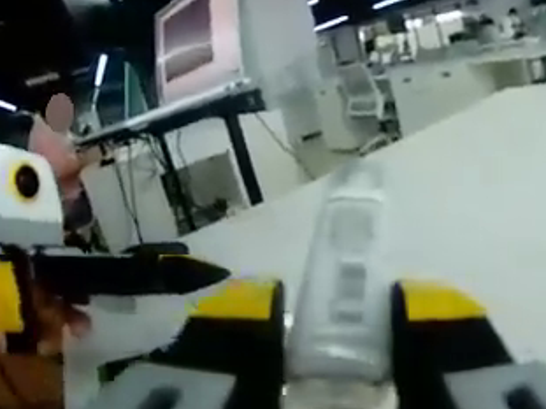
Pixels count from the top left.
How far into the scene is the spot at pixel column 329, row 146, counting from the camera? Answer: Approximately 12.5 feet.
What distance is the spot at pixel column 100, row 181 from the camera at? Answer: Approximately 5.5 feet.
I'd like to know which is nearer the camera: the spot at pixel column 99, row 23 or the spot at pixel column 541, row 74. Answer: The spot at pixel column 99, row 23.
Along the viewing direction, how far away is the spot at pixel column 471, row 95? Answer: Approximately 7.4 feet.
